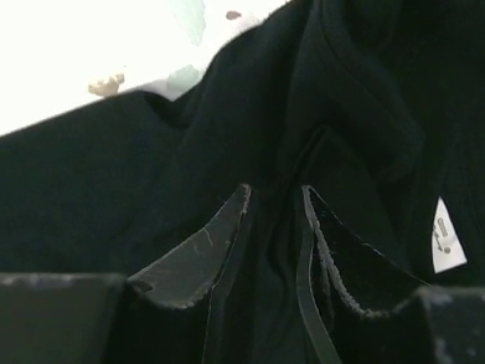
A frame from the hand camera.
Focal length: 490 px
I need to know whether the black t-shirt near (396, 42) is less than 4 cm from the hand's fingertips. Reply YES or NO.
NO

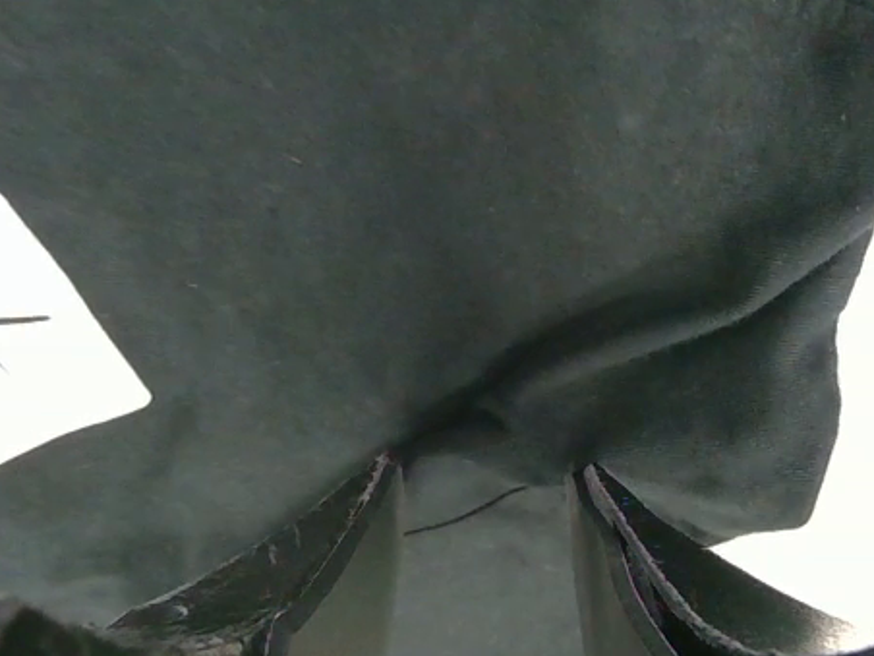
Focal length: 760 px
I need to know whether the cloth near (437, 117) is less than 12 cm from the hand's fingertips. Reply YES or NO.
YES

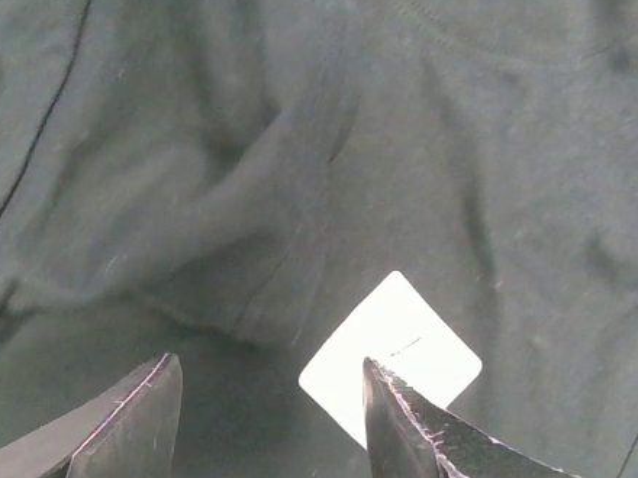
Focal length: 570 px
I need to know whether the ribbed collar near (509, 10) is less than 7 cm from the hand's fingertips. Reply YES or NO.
NO

